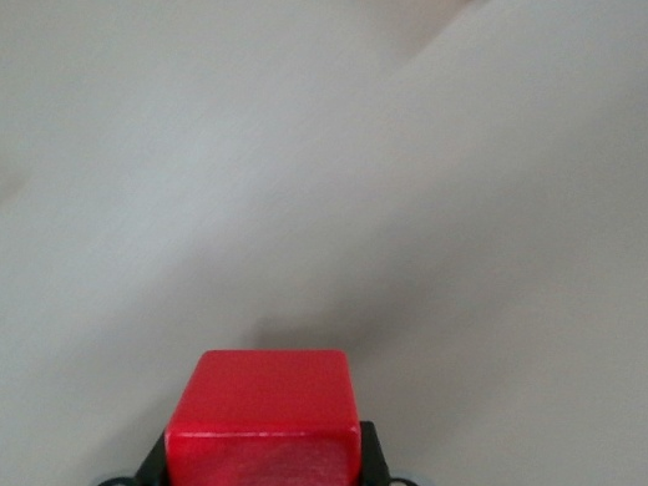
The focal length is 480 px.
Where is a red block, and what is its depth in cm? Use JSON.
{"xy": [264, 426], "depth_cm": 11.9}
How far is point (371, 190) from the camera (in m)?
0.22
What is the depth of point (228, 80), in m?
0.21
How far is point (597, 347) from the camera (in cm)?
24.1
